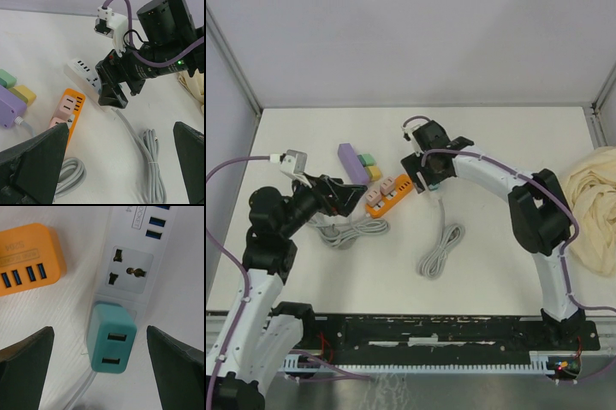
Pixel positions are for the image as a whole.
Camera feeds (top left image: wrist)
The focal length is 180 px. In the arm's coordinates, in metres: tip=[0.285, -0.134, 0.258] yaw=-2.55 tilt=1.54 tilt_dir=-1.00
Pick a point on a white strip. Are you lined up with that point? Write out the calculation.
White strip: pixel (82, 70)
Spot straight below the gripper: (65, 186)
Error right in the picture ≈ -0.007 m (measured in the arm's xy plane; from this camera angle, the point appears right of the landing spot)
Error up in the picture ≈ 0.271 m
Picture right, in the arm's axes = (cos(yaw), sin(yaw)) = (cos(-2.55), sin(-2.55)) = (-0.830, -0.558)
Picture up, in the arm's axes = (-sin(yaw), cos(yaw)) = (0.558, -0.830)
Move = error right · picture right + error up · picture up = -0.007 · (-0.830, -0.558) + 0.271 · (0.558, -0.830) = (0.157, -0.221) m
Target = tip + move = (0.285, -0.134) + (0.157, -0.221) = (0.442, -0.355) m
Length of the move = √(0.157² + (-0.221)²) = 0.271 m
Lined up (within 0.02 m)? 0.271 ≥ 0.02, so no
